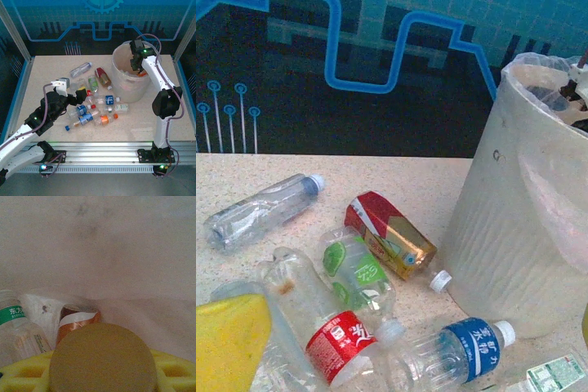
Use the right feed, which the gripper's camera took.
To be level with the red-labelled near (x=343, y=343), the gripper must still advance 5.7 inches.
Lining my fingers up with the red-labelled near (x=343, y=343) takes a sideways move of 3.2 inches to the left.
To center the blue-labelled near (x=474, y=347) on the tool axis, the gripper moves 2.1 inches to the right and 9.2 inches down.
